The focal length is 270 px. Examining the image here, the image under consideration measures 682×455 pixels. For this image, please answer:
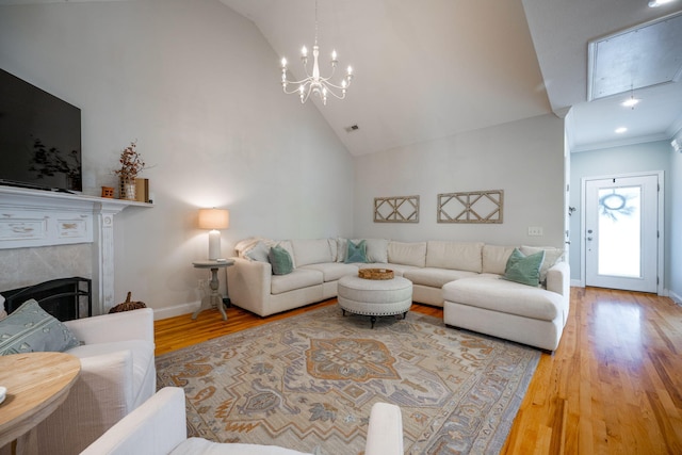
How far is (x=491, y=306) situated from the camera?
264 cm

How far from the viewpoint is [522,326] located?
8.16ft

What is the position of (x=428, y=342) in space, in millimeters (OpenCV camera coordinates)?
(820, 1073, 2551)

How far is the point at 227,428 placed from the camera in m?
1.48

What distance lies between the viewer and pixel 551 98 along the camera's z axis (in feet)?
10.5

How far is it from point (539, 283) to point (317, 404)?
2.69m

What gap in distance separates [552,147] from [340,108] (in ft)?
10.5

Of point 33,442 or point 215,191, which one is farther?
point 215,191

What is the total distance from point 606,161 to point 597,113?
73.6 inches

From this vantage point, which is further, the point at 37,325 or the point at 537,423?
the point at 537,423

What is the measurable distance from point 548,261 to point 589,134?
111 inches

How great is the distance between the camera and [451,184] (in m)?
4.38

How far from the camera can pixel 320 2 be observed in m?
3.37

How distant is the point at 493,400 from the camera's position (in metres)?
1.75

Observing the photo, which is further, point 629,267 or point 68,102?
point 629,267

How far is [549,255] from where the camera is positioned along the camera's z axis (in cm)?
320

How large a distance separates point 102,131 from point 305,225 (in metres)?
2.86

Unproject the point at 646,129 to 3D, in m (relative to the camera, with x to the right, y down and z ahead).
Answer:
(4.66, -1.50, 4.18)

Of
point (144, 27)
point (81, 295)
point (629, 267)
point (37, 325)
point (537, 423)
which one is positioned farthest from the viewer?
point (629, 267)

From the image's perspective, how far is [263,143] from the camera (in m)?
4.16

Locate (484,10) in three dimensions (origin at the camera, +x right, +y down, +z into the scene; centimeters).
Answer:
(145, -220, 276)

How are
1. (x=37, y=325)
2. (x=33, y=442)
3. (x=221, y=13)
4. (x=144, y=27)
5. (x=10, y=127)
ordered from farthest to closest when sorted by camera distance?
(x=221, y=13)
(x=144, y=27)
(x=10, y=127)
(x=37, y=325)
(x=33, y=442)

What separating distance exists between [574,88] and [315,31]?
3210 millimetres
